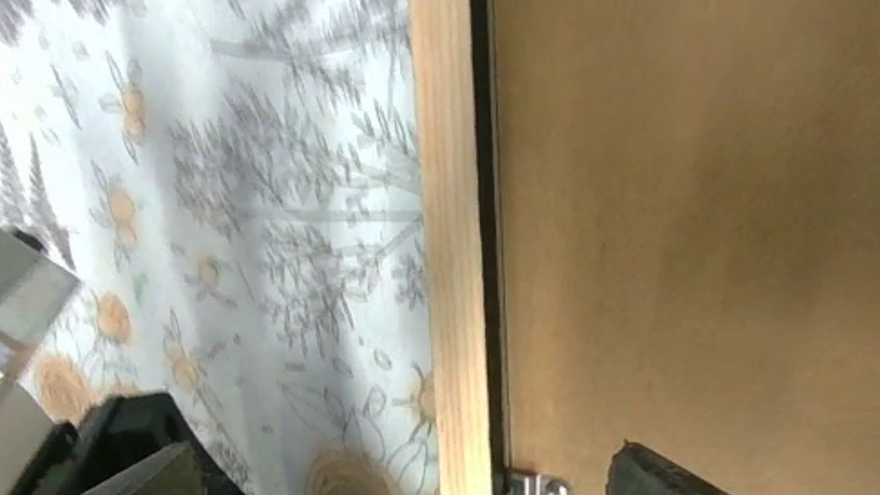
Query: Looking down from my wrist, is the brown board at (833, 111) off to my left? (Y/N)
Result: N
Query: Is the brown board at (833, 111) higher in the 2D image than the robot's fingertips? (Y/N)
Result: Y
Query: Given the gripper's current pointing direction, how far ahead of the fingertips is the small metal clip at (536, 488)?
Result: 2.3 cm
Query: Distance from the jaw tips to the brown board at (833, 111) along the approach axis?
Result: 4.0 cm
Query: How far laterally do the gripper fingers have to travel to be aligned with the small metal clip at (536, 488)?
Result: right: 3.4 cm
